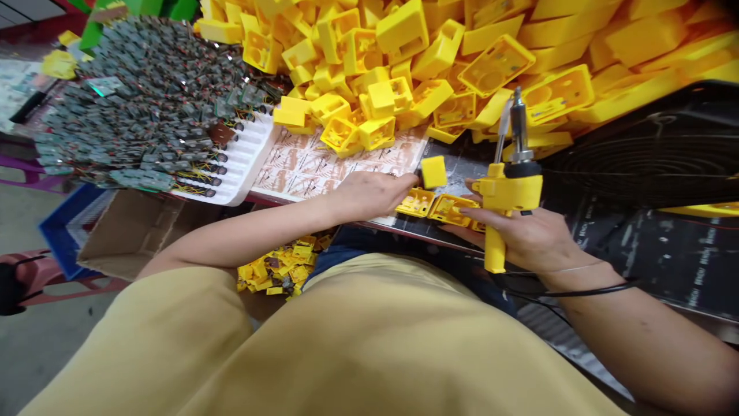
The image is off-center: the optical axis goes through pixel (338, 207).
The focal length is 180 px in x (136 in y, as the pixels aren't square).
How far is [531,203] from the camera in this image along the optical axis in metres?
0.14

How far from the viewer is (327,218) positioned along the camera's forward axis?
0.21 meters

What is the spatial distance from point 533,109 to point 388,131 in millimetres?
145

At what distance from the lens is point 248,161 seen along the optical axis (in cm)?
29.5

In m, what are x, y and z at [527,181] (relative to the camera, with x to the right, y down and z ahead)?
(0.143, -0.026, 0.139)

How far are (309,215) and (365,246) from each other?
0.770 feet

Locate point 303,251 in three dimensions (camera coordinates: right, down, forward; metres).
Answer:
(-0.089, 0.150, 0.468)

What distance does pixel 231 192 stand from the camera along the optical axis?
0.29m

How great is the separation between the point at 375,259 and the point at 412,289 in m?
0.15

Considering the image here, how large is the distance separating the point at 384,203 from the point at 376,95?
0.17 metres

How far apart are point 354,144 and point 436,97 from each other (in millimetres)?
114

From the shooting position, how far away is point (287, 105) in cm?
25.8

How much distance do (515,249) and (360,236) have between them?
273 mm

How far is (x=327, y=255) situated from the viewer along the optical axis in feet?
1.38

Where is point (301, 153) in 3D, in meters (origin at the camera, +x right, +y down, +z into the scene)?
(-0.062, -0.120, 0.311)

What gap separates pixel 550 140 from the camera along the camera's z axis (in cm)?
20.4

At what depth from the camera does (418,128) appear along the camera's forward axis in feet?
0.92

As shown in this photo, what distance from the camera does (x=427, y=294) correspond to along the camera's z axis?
0.19 meters
